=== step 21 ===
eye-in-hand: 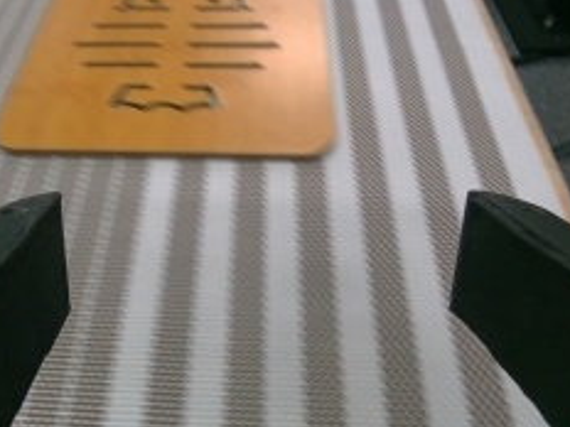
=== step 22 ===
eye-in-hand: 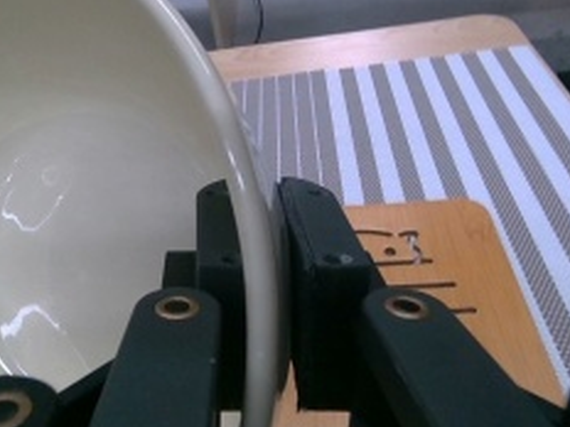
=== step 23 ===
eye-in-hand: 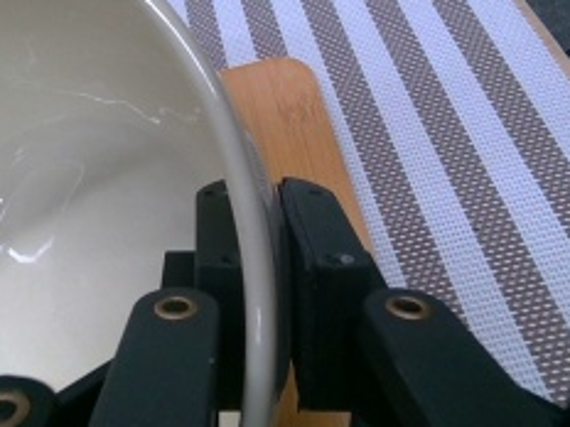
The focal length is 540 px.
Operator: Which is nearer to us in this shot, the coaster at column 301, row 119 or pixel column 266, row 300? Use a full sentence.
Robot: Of the coaster at column 301, row 119 and pixel column 266, row 300, the lower depth value goes to pixel column 266, row 300.
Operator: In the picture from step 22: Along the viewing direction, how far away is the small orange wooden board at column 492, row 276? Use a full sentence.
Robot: In camera coordinates, the small orange wooden board at column 492, row 276 has a depth of 27 cm.
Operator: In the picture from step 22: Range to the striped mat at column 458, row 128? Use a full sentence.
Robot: Seen from the camera, the striped mat at column 458, row 128 lies at a depth of 36 cm.
